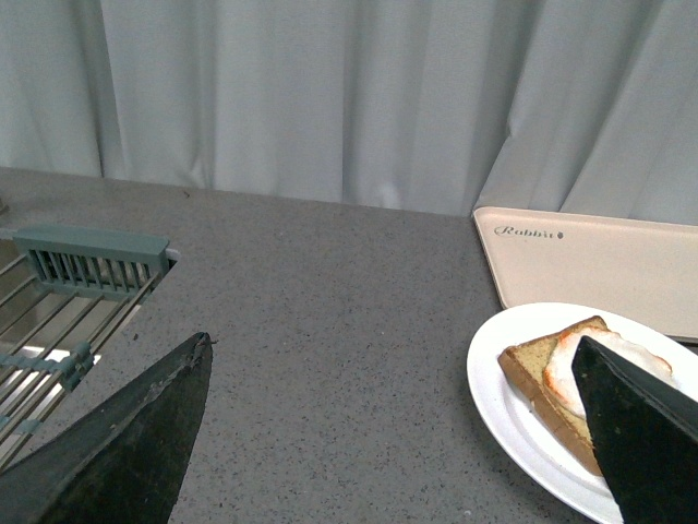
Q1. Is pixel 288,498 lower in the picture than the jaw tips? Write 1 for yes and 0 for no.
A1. 1

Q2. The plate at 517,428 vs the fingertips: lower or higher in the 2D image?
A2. lower

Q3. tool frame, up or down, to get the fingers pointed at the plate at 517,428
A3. down

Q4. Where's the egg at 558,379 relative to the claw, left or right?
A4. right

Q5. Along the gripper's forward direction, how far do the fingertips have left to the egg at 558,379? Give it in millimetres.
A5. 181 mm

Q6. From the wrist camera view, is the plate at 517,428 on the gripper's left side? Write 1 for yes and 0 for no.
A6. 0

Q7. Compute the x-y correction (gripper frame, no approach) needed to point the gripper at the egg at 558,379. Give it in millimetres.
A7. right by 161 mm / down by 183 mm

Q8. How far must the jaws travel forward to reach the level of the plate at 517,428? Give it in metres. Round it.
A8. 0.15 m

